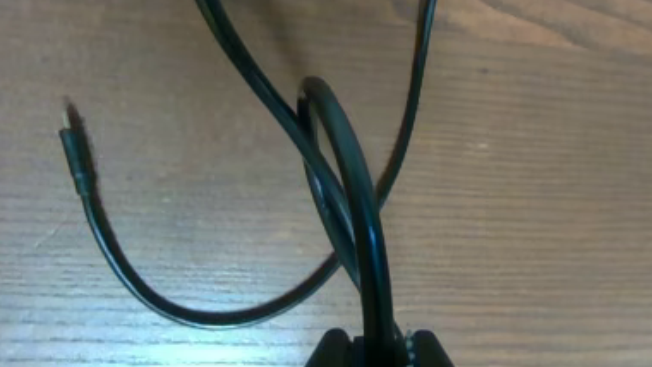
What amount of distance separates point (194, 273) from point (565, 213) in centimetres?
18.2

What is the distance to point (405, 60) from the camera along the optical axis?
0.25 m

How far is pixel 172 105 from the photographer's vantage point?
0.762ft

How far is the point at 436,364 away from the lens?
7.8cm

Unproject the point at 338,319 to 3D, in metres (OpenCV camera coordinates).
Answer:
(0.006, 0.061, 0.253)

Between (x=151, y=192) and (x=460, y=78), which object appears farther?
(x=460, y=78)

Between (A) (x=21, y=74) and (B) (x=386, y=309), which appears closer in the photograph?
(B) (x=386, y=309)

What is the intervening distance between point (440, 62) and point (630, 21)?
0.377 feet

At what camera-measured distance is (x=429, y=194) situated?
0.26 metres

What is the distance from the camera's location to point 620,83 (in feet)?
0.92

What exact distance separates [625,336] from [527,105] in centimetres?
13.9

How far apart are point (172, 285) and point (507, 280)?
156 mm

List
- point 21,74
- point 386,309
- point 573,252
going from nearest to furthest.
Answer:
point 386,309 → point 21,74 → point 573,252

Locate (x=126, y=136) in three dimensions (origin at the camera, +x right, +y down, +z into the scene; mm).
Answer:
(-78, -19, 229)

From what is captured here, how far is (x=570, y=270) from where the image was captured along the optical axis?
279 mm

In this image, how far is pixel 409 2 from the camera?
252mm

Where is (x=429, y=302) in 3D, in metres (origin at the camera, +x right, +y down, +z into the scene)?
(0.050, 0.056, 0.262)

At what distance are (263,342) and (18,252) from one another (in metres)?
0.10

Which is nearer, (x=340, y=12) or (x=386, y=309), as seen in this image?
(x=386, y=309)

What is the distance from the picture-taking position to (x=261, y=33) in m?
0.24

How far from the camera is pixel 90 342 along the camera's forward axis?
9.09 inches

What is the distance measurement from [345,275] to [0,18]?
0.17 meters

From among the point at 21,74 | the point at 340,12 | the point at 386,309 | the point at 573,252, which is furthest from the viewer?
the point at 573,252
